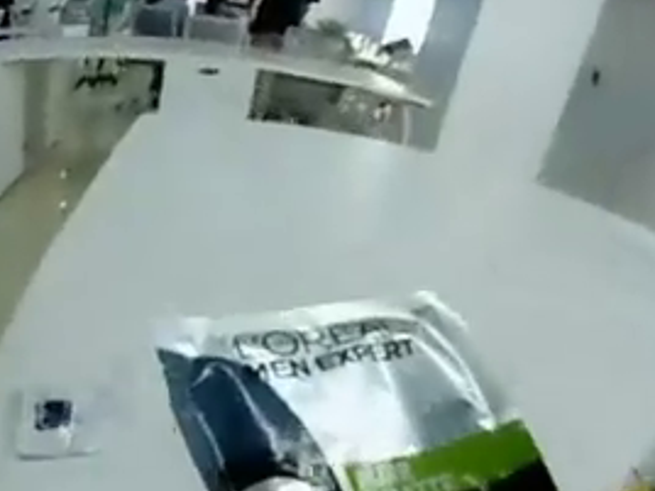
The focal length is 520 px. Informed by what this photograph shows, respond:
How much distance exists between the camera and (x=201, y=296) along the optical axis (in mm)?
406

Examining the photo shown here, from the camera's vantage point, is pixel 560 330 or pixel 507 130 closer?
pixel 560 330

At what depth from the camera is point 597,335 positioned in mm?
525

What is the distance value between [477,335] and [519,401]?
3.39 inches

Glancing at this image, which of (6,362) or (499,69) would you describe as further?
(499,69)

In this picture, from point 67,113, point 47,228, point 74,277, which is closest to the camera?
point 74,277

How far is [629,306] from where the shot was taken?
65.0 centimetres

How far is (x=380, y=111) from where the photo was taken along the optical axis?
9.933 feet

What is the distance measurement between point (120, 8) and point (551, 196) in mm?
4234

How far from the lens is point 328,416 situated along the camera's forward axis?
5.75 inches

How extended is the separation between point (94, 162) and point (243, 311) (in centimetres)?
287.3

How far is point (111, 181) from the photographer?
23.84 inches

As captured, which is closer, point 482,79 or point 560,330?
point 560,330

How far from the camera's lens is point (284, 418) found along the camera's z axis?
143mm

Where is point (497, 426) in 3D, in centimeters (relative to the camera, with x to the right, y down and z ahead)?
(5.5, 5.6, 15.2)

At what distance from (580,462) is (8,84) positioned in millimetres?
2572

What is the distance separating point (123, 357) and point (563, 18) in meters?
2.880

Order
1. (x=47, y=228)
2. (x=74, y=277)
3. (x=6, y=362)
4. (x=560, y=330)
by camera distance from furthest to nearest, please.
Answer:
1. (x=47, y=228)
2. (x=560, y=330)
3. (x=74, y=277)
4. (x=6, y=362)

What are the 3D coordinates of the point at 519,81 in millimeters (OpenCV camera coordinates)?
(1003, -938, 2580)

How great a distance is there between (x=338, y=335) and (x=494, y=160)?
281.1 cm

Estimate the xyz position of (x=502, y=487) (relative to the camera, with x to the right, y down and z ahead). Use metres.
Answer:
(0.054, 0.070, 0.136)

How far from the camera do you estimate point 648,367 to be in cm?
49.7

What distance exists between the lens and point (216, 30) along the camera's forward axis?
3440 mm
